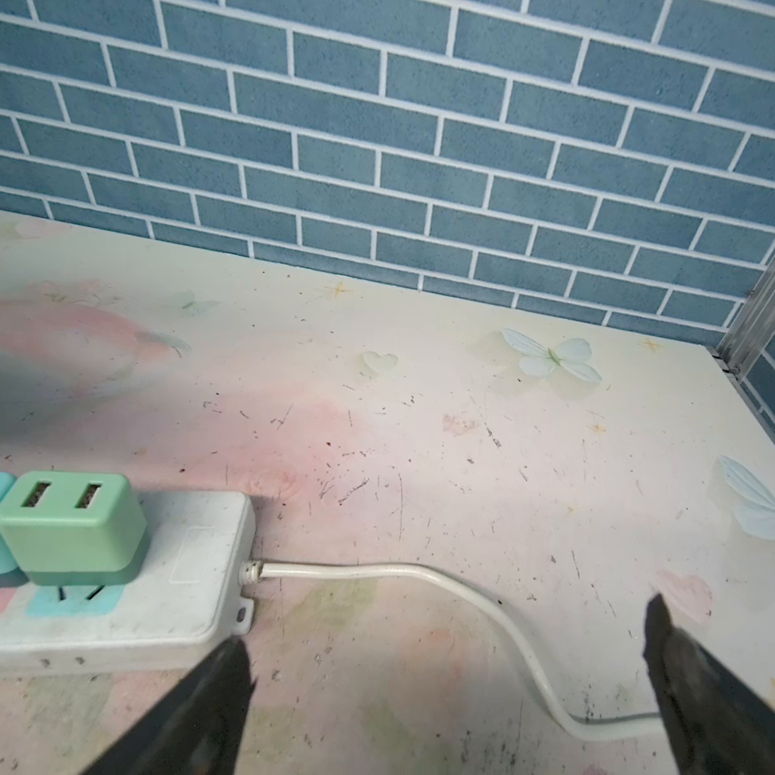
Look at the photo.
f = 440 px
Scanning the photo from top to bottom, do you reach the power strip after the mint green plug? yes
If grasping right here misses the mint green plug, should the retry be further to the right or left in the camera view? left
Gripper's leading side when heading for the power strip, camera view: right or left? left
